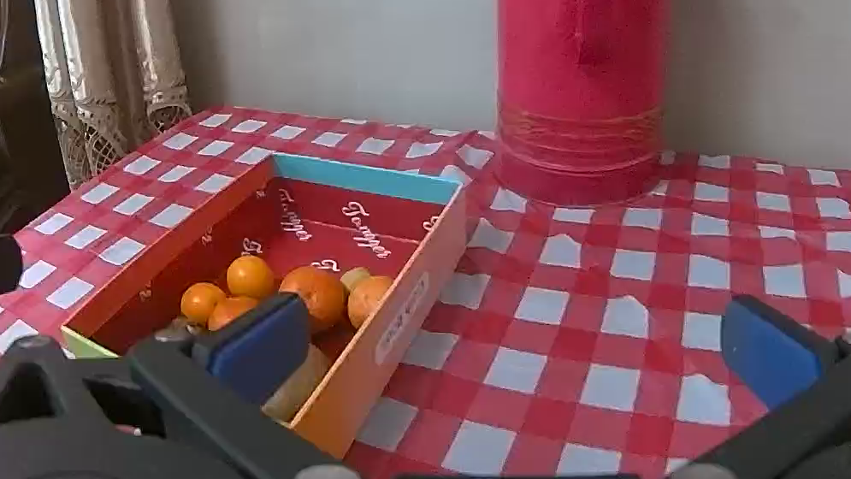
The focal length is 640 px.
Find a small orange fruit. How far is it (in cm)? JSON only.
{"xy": [322, 292], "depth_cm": 36.9}
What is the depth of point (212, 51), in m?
0.771
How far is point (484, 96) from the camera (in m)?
0.687
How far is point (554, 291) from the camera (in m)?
0.429
